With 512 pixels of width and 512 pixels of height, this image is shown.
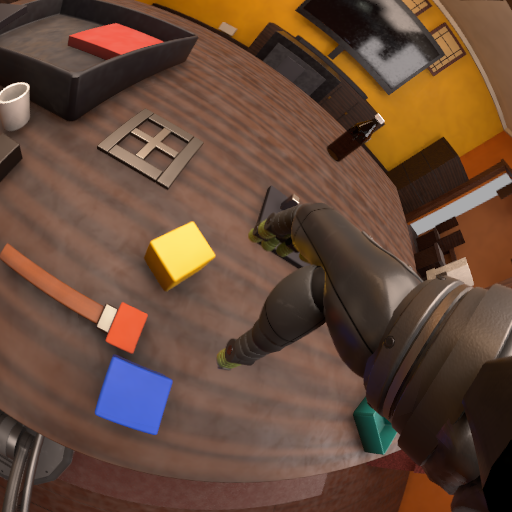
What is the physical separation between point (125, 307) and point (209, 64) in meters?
0.712

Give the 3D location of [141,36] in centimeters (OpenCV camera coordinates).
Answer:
(-29.9, -57.4, 35.2)

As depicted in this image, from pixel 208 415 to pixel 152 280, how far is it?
176mm

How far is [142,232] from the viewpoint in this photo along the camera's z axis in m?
0.265

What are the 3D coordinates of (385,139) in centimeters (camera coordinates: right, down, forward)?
(231.1, -207.9, 330.8)

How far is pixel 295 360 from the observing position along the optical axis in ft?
1.070

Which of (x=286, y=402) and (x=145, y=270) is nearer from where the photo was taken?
(x=145, y=270)

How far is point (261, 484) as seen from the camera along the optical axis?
2.537ft

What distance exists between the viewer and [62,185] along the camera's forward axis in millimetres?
214

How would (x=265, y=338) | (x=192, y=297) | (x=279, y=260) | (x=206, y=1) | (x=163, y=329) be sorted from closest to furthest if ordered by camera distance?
(x=265, y=338) < (x=163, y=329) < (x=192, y=297) < (x=279, y=260) < (x=206, y=1)

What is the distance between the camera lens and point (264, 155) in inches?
18.59

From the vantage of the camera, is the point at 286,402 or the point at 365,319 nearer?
the point at 365,319

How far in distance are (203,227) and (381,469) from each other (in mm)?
2540

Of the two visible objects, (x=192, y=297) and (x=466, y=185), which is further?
(x=466, y=185)

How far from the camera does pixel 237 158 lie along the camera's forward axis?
1.369 feet

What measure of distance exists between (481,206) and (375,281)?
5120 millimetres

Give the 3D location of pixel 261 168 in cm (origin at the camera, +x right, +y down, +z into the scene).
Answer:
(1.1, -17.8, 44.7)

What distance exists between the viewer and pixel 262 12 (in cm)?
202.1

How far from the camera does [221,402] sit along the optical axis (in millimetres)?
241

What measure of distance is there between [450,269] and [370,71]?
2918 mm

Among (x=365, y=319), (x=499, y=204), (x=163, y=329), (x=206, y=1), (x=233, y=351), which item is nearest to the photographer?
(x=365, y=319)

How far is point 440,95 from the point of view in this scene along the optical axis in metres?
2.233

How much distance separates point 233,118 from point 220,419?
567 millimetres
